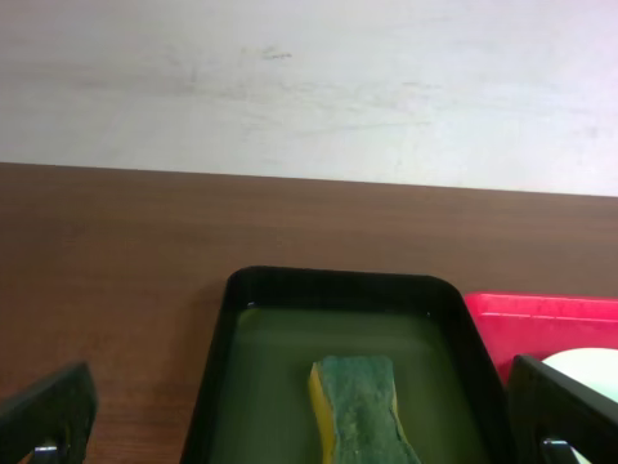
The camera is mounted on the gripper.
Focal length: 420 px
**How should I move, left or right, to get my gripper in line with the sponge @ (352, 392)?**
Right

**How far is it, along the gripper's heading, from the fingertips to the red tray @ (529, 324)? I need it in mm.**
225 millimeters

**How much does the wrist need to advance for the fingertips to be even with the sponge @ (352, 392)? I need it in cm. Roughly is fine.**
12 centimeters

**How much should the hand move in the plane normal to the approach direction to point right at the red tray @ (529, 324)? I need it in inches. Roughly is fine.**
Right 8 inches, down 6 inches

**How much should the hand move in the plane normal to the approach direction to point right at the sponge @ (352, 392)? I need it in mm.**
Right 31 millimeters, down 133 millimeters

